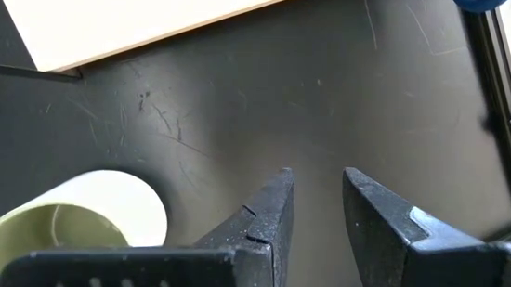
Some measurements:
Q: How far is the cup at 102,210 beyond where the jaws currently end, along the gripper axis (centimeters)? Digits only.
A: 6.9
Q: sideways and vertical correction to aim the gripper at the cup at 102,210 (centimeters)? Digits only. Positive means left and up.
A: (13.6, -5.8)
